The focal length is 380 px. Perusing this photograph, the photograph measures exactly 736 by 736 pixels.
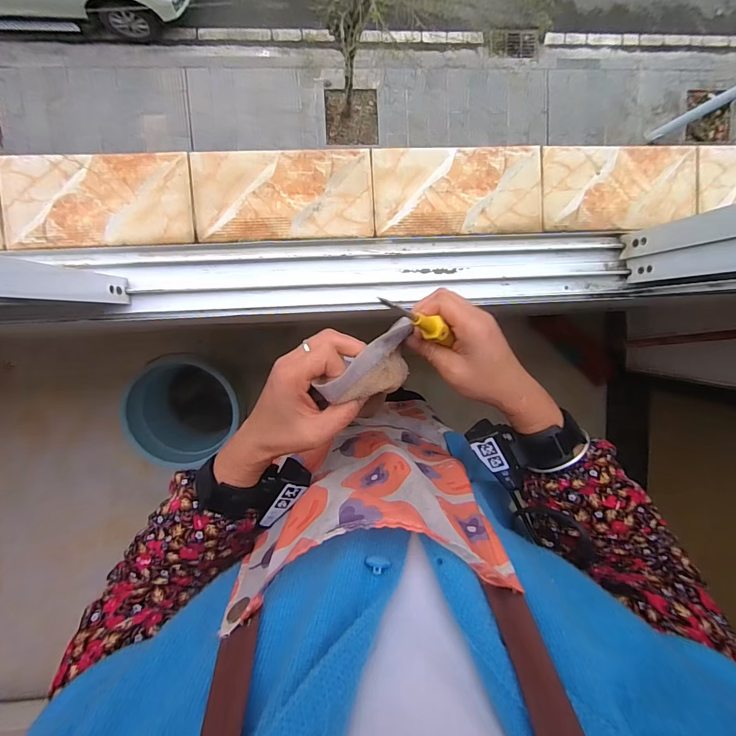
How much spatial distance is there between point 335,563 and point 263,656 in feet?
0.194

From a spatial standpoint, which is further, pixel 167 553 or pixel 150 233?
pixel 150 233

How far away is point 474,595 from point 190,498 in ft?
0.780

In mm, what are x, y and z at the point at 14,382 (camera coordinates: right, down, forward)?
(-1298, 52, 1405)

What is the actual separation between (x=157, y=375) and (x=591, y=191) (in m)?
1.180

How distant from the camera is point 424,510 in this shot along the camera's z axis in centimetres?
26.6

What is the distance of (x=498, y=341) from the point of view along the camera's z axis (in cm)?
32.7

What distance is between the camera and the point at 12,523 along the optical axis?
1.474m

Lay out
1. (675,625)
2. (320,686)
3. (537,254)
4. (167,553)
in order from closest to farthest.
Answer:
(320,686), (675,625), (167,553), (537,254)

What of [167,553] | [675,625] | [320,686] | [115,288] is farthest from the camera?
[115,288]

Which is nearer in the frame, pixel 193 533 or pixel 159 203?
pixel 193 533

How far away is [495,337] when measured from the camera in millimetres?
326

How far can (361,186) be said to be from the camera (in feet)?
1.389

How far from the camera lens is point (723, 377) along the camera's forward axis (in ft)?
3.735

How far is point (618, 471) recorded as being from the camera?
331mm

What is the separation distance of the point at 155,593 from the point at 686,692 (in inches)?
13.80

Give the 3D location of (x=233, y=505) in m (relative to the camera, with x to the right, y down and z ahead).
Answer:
(-0.117, 0.119, 0.331)

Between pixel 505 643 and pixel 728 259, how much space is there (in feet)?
1.204

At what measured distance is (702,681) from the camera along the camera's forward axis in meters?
0.187

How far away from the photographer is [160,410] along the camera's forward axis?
1197mm

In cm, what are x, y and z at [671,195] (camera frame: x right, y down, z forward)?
(35.7, -20.2, 45.0)

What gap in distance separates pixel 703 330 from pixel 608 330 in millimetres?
252

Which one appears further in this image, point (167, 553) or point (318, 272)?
point (318, 272)
